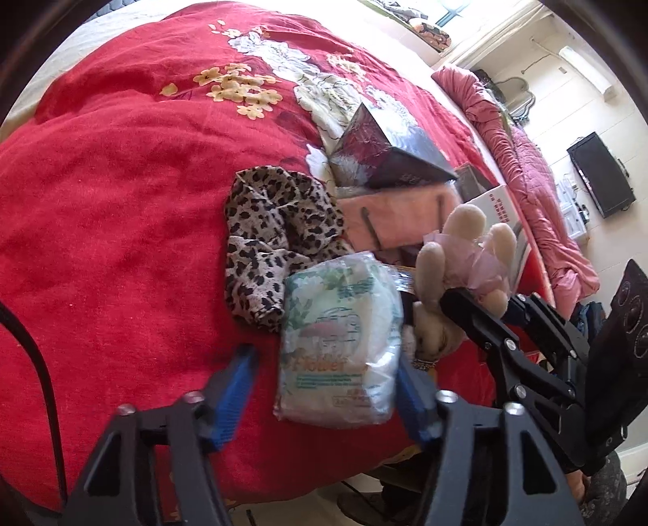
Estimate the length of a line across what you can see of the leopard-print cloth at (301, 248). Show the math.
Actual span ≈ 6.9 cm
Opposite edges: (227, 249), (349, 248)
Span in the image = √((349 − 227)² + (249 − 248)²) = 122 px
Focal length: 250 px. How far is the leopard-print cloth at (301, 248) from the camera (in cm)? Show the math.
Distance = focal length × actual span ÷ span in the image = 250 × 6.9 ÷ 122 = 14.1 cm
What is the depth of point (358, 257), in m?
0.113
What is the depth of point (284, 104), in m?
0.189
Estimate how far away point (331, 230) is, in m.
0.142
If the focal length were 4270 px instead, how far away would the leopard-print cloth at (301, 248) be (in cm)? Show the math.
Distance = focal length × actual span ÷ span in the image = 4270 × 6.9 ÷ 122 = 241.5 cm
